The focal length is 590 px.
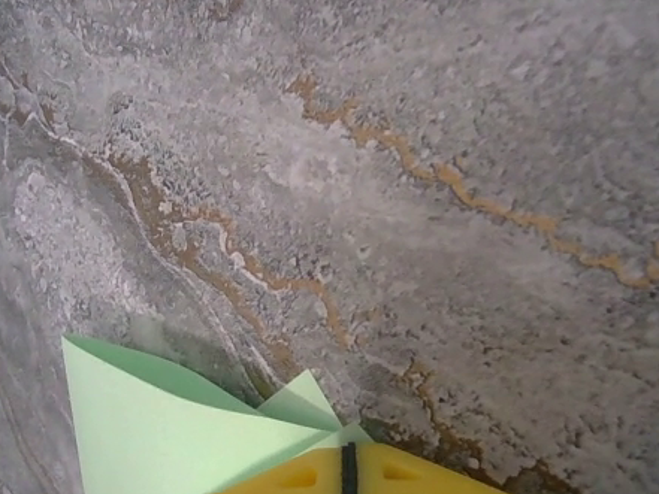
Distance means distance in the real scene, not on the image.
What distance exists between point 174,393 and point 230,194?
0.04 metres

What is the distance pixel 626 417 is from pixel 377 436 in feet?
0.13

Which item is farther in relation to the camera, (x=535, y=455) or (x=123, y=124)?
(x=123, y=124)

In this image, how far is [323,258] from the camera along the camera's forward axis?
94mm

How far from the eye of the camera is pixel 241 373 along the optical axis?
0.368ft

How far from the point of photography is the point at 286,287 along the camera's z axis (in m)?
0.10

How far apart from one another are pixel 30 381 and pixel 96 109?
0.309 ft

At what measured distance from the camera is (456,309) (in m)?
0.08

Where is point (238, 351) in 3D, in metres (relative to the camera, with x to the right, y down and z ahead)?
(-0.017, 0.020, 0.112)

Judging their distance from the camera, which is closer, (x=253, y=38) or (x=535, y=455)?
(x=535, y=455)

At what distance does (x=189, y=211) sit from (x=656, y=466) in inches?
3.44

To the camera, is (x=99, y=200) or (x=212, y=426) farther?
(x=99, y=200)

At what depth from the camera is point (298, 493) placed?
7.3 cm

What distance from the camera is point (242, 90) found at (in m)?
0.10

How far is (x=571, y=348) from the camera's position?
0.07 meters

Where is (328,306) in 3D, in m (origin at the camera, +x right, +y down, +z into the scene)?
(0.000, 0.010, 0.095)

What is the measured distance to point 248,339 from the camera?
4.30 inches

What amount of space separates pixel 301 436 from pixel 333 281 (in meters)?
0.03

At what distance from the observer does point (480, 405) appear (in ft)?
0.26

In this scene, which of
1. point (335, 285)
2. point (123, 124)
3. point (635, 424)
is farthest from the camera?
point (123, 124)

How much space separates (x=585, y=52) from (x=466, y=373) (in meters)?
0.04

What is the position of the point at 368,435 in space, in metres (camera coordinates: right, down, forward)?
(0.006, 0.031, 0.094)

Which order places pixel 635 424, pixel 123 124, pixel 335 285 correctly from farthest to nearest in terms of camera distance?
pixel 123 124
pixel 335 285
pixel 635 424
